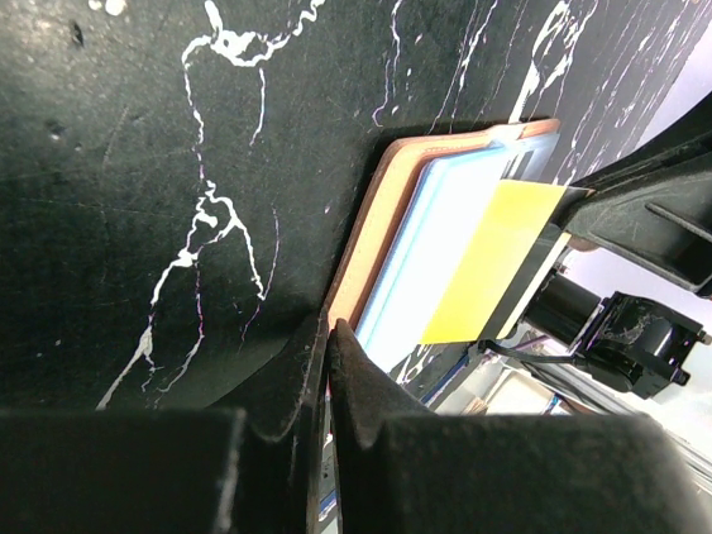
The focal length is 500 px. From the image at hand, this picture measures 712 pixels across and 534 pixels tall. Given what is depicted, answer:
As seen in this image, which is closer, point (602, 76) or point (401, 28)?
point (401, 28)

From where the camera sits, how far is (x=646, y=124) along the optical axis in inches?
23.97

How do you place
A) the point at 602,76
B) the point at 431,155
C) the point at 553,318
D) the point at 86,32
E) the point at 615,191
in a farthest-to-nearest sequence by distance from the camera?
the point at 553,318 → the point at 602,76 → the point at 615,191 → the point at 431,155 → the point at 86,32

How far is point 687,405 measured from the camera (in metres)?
0.44

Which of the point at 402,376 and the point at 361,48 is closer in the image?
the point at 361,48

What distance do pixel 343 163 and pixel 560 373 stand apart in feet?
2.42

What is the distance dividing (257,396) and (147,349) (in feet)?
0.09

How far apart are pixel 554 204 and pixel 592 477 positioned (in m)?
0.18

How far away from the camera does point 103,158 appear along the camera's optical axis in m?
0.07

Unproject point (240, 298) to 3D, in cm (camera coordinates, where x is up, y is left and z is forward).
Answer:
(-0.7, 2.6, 11.2)

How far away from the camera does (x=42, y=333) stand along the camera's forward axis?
0.07 meters

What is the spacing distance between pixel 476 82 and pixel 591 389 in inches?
27.89

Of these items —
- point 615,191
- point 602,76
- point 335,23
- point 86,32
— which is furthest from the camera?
point 602,76

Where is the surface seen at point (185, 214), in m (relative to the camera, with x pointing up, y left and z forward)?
(0.009, 0.030, 0.084)

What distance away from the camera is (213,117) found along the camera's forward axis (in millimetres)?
78

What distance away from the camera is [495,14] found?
13.6cm

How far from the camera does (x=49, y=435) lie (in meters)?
0.03

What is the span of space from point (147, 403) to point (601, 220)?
18.4cm

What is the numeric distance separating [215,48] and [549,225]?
0.17 m

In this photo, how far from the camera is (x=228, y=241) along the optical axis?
0.10 metres

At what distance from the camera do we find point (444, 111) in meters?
0.14

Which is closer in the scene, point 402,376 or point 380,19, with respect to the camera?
point 380,19

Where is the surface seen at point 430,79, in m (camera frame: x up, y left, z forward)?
(0.048, -0.019, 0.127)
